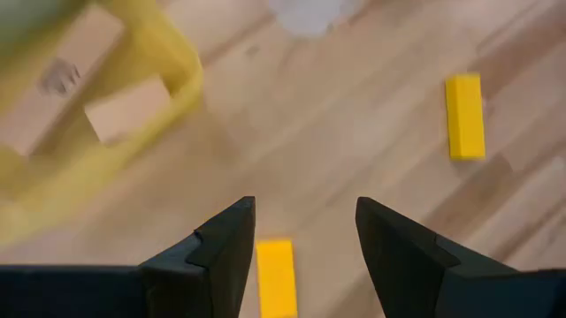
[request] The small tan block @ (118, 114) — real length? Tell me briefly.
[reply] Around 5.9 centimetres long.
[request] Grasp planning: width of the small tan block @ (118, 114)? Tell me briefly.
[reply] Probably around 3.0 centimetres.
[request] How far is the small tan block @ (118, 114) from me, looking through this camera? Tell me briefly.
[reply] Roughly 21.1 centimetres from the viewpoint.
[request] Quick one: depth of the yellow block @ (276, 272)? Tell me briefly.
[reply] 23.2 centimetres, roughly.
